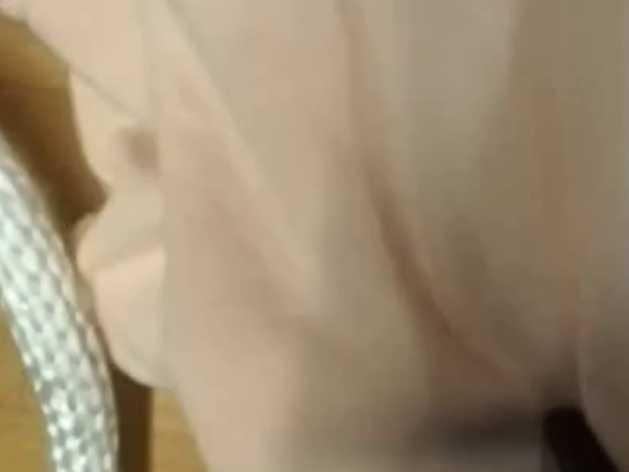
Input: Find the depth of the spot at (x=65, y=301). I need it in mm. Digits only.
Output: 223
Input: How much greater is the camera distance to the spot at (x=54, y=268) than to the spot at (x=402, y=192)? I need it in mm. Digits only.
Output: 64
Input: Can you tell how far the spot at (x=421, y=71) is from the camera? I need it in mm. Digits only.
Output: 154
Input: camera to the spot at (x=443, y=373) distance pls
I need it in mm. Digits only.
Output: 159
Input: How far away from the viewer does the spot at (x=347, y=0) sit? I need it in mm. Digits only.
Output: 157
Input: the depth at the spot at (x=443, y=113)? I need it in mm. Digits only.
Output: 154
